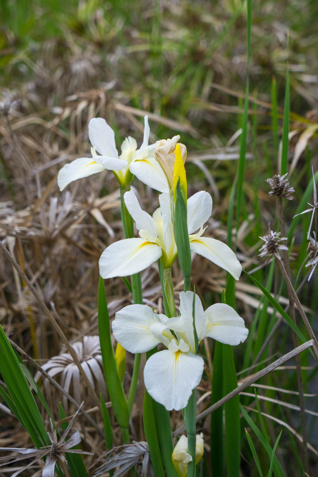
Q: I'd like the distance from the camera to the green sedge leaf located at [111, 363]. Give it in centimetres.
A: 29.3
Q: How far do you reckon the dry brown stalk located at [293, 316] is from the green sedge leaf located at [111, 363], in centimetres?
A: 14.1
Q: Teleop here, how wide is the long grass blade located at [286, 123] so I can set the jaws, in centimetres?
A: 0.5
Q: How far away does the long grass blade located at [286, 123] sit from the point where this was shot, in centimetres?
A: 35.5
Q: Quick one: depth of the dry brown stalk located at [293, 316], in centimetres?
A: 31.1
